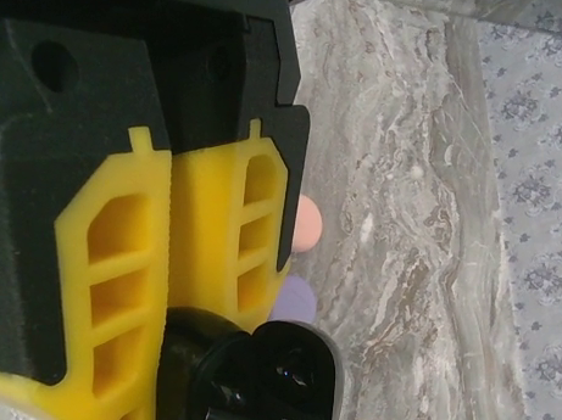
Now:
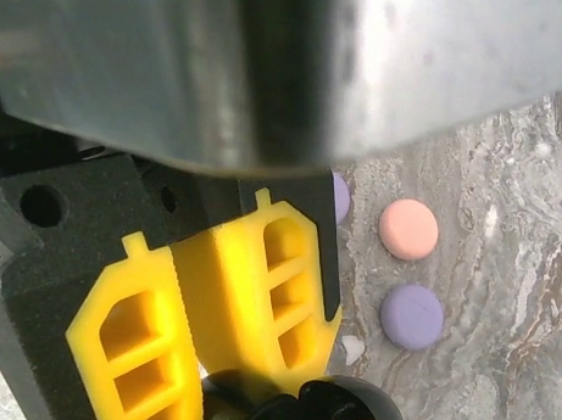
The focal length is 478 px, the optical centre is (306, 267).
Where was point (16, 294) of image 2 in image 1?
moved
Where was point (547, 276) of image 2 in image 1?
[406, 285]
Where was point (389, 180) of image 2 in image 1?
hidden
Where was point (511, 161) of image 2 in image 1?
[390, 176]
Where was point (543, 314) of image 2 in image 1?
[398, 318]
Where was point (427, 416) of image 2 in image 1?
hidden
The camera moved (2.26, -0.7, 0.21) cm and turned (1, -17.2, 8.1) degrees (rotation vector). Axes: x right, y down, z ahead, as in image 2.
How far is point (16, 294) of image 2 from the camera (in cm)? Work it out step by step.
Same point in image 1: it moved, so can't triangulate
Depth ≈ 6.4 cm
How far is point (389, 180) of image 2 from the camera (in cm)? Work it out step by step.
Same point in image 1: hidden, so can't triangulate
Depth ≈ 39.8 cm
